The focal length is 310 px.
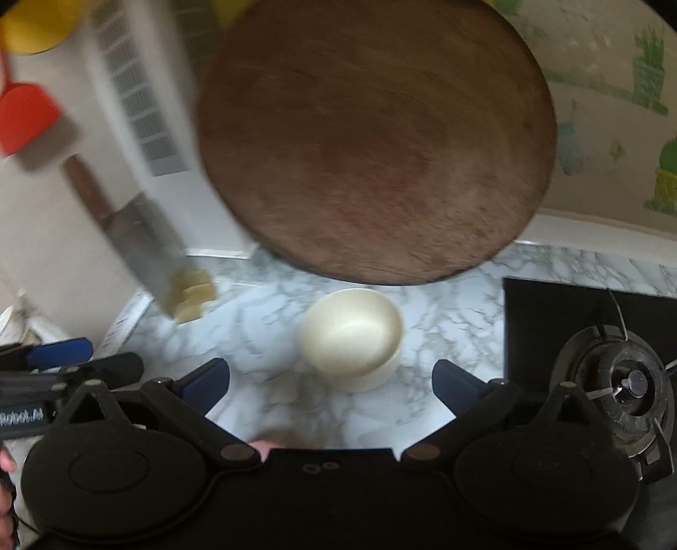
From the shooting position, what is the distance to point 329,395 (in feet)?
1.10

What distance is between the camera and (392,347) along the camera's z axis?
330 mm

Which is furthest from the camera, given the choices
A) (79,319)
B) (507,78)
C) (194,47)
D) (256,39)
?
(79,319)

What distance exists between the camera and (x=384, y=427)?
29.7 centimetres

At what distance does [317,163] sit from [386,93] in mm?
104

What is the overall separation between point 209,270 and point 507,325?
17.48 inches

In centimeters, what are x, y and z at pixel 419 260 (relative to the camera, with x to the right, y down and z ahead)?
(10.6, -3.4, 37.6)

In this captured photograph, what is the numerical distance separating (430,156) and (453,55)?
0.10 m

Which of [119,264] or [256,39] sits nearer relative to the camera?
[256,39]

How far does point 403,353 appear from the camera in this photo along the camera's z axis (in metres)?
0.35

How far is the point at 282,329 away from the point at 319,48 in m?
0.33

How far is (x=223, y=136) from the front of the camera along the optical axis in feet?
0.97

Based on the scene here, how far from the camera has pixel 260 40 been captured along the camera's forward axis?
0.21m

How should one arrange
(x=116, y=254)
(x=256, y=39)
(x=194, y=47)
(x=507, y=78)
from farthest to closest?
1. (x=116, y=254)
2. (x=194, y=47)
3. (x=256, y=39)
4. (x=507, y=78)

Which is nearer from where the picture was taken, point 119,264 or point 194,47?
point 194,47

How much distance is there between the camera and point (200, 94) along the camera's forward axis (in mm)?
259

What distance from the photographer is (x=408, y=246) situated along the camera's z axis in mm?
364

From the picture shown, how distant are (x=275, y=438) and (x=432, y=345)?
0.21 meters

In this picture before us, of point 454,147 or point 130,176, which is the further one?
point 130,176

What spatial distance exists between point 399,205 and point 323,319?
152 mm

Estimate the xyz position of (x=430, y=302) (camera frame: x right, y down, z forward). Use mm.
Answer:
(126, 18, 396)

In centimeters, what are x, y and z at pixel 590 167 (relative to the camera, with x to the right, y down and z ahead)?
(36.2, -17.0, 30.7)

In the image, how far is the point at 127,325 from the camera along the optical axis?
0.39 meters
